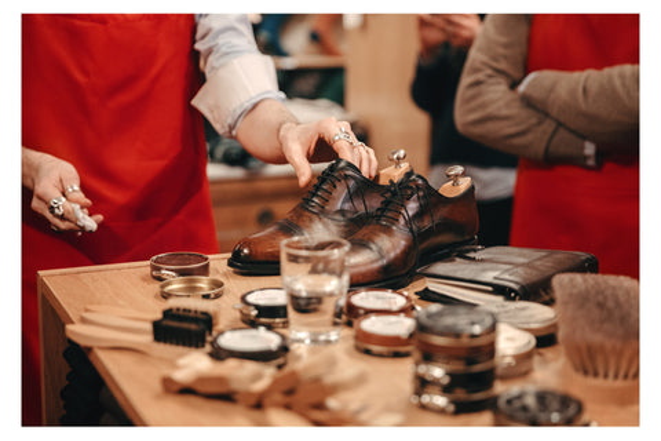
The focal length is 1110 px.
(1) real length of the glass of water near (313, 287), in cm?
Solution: 9.9 cm
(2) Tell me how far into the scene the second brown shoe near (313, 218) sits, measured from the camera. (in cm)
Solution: 125.6 cm
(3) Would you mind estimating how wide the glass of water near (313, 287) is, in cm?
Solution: 6.1 cm
